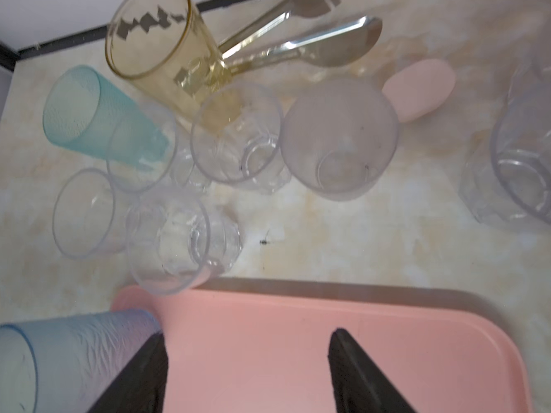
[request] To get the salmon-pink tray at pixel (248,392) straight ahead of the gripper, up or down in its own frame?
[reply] down
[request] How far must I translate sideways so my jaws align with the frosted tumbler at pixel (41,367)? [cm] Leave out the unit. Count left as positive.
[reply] 13.4
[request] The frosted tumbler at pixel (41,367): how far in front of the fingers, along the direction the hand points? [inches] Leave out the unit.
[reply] 2.1
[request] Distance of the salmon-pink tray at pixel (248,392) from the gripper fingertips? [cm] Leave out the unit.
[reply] 21.4
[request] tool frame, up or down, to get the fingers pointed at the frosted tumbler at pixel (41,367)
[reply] down
